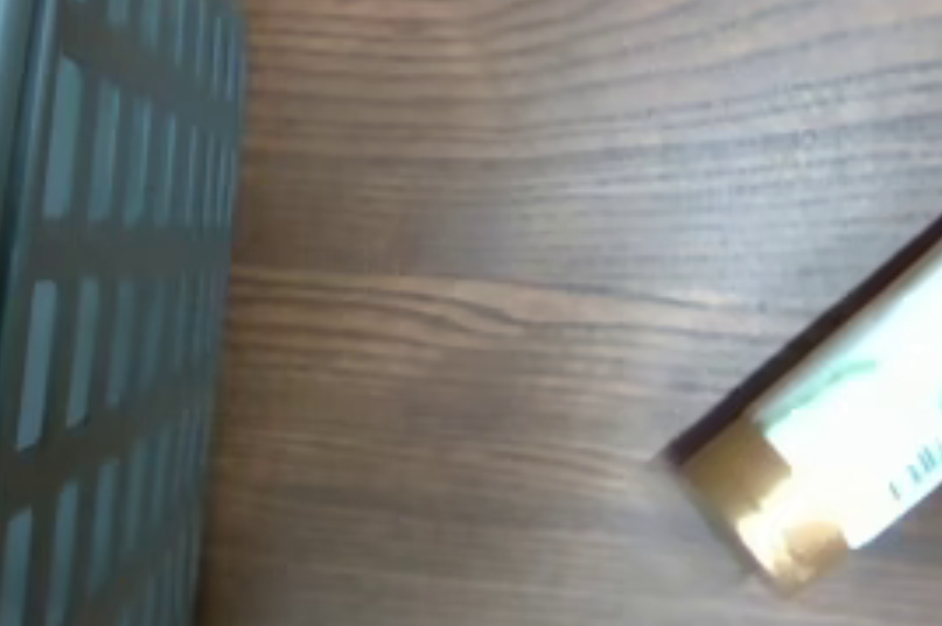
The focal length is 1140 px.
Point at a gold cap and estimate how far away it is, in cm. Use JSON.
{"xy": [754, 494], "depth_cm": 31.7}
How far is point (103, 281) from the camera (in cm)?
21.0
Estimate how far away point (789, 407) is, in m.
0.325
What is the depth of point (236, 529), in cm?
37.7
